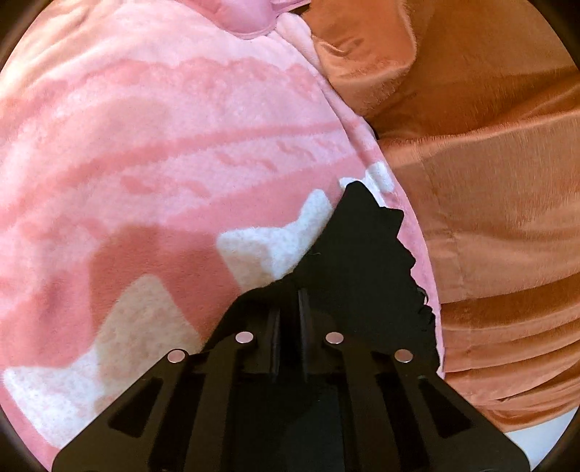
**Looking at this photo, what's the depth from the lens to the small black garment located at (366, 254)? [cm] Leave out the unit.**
19.1

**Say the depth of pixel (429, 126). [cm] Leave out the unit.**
24.1

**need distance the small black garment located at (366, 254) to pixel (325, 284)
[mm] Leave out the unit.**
61

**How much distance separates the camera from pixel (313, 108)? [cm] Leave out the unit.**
20.1

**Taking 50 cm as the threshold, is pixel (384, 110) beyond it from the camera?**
No

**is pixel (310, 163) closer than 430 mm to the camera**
Yes

